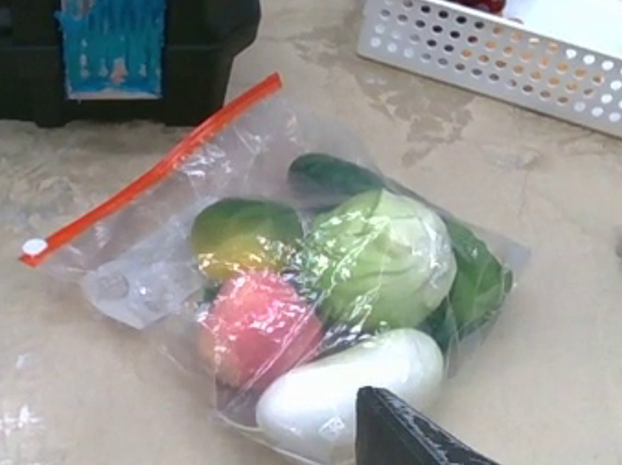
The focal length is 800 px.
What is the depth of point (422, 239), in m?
0.48
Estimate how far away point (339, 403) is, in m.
0.44
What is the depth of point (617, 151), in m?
0.67
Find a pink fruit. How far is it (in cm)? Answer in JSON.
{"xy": [260, 335], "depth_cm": 46.9}
